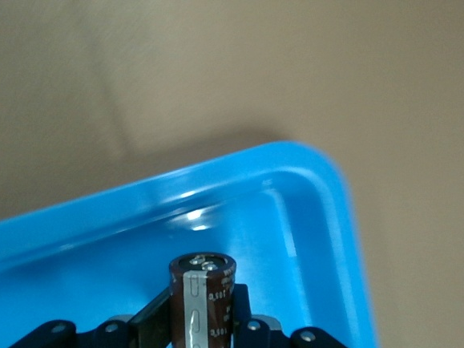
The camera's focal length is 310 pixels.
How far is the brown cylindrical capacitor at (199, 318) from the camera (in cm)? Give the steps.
Actual span ≈ 2.5 cm
Endpoints: (171, 318), (231, 318)
Span in the image = 231 - 171 = 60 px
Depth = focal length * actual span / span in the image = 310 * 2.5 / 60 = 12.9 cm
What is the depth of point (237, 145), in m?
0.17
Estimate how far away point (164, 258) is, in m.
0.16
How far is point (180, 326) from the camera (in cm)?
12.6
